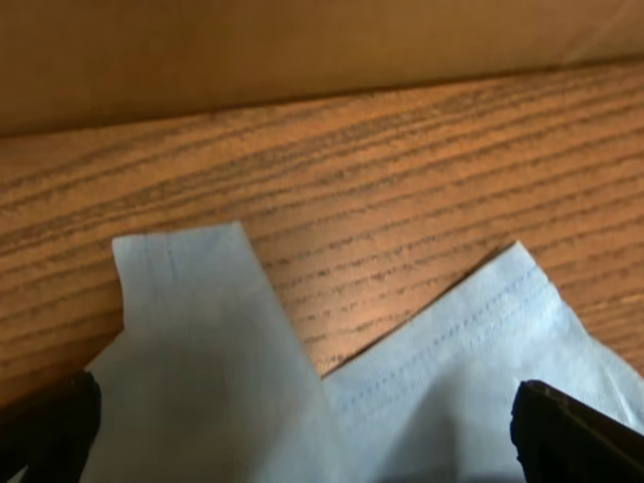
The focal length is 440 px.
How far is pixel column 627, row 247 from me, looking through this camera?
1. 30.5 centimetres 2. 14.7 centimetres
2
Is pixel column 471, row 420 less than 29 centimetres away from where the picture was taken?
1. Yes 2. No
1
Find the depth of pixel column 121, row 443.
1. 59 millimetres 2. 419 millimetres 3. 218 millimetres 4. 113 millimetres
4
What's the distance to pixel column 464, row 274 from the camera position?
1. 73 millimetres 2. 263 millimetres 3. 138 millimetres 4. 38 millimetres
3
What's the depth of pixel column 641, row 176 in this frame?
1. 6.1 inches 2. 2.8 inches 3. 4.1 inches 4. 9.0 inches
1
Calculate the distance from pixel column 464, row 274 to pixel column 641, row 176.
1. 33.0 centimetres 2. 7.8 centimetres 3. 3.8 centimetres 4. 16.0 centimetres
2
